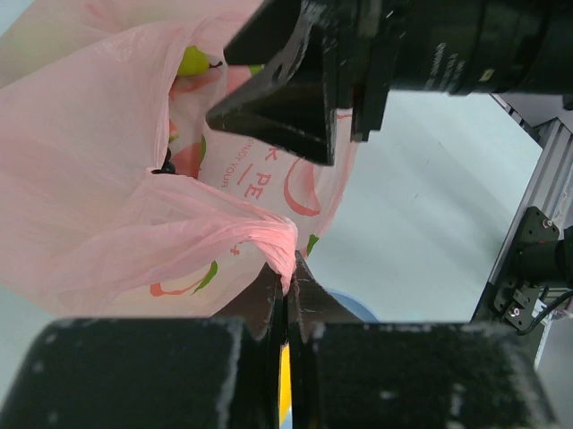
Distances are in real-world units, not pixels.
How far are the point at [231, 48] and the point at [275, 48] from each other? 2.8 cm
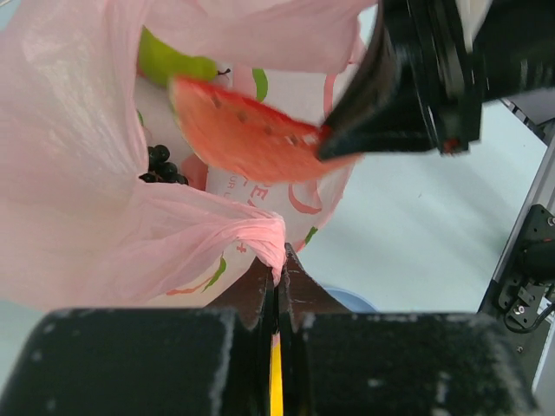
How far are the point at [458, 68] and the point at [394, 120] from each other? 5.2 cm
